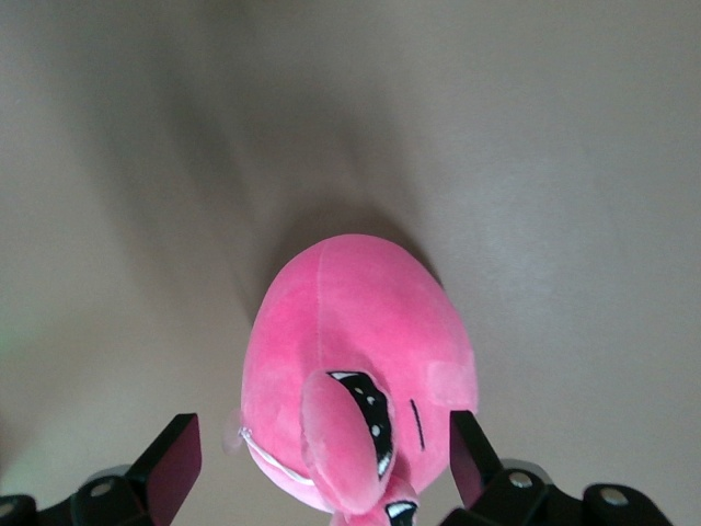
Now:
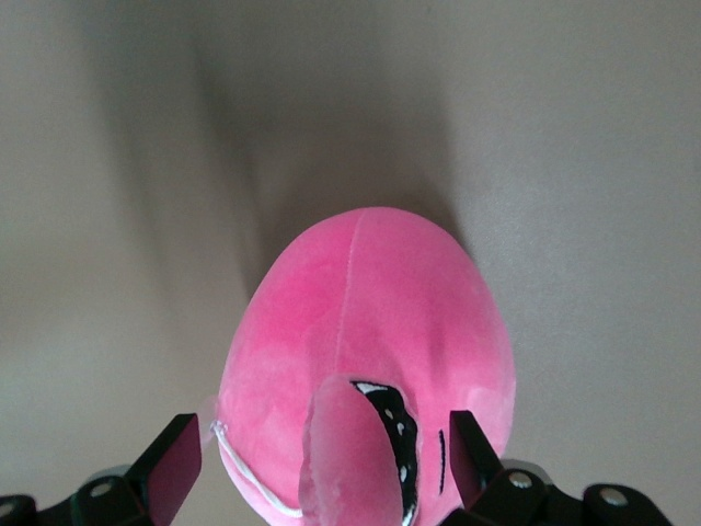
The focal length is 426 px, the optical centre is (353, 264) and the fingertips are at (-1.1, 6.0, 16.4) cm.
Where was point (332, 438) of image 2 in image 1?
[316, 412]
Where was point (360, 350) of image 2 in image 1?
[336, 350]
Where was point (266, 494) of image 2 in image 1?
[289, 473]
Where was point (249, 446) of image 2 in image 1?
[269, 440]
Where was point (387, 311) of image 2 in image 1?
[352, 317]
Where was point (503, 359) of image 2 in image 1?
[455, 337]
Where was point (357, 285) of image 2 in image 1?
[327, 302]
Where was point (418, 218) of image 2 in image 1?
[371, 238]
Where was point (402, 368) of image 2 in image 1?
[370, 358]
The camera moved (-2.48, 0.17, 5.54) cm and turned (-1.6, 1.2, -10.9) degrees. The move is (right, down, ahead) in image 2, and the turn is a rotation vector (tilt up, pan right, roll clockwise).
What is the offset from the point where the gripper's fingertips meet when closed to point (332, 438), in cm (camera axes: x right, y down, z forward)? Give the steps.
In image 1: (316, 412)
Lens distortion: small
Corrected for the turn = (316, 412) rotated by (1.6, -1.2, 10.9) degrees = (281, 389)
Disparity in x = 281 - 332 = -51 px
Pixels from centre = 281 - 353 = -72 px
Depth = (focal length × move right - pixels from centre × move ahead) / disparity = (426 × (-2.48) - (-72) × 5.54) / (-51) = (-1056.48 - (-398.88)) / (-51) = -657.6 / (-51) = 12.9 cm
Right of the camera = (x - centre x) × depth / focal length = (332 - 353) × 12.9 / 426 = -0.6 cm
Down from the camera = (y - centre y) × depth / focal length = (438 - 264) × 12.9 / 426 = 5.3 cm
From the fingertips = (right, down, depth) - fingertips = (-0.6, 5.3, 12.9) - (-1.1, 6.0, 16.4) = (0.5, -0.7, -3.5) cm
Would the fingertips close on that exact spot? maybe
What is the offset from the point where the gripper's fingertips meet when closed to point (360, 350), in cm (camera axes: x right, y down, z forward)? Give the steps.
In image 1: (336, 350)
Lens distortion: small
Corrected for the turn = (336, 350) rotated by (1.6, -1.2, 10.9) degrees = (312, 332)
Disparity in x = 312 - 360 = -48 px
Pixels from centre = 312 - 353 = -41 px
Depth = (focal length × move right - pixels from centre × move ahead) / disparity = (426 × (-2.48) - (-41) × 5.54) / (-48) = (-1056.48 - (-227.14)) / (-48) = -829.34 / (-48) = 17.3 cm
Right of the camera = (x - centre x) × depth / focal length = (360 - 353) × 17.3 / 426 = 0.3 cm
Down from the camera = (y - centre y) × depth / focal length = (350 - 264) × 17.3 / 426 = 3.5 cm
From the fingertips = (right, down, depth) - fingertips = (0.3, 3.5, 17.3) - (-1.1, 6.0, 16.4) = (1.4, -2.5, 0.9) cm
Would the fingertips close on that exact spot? no
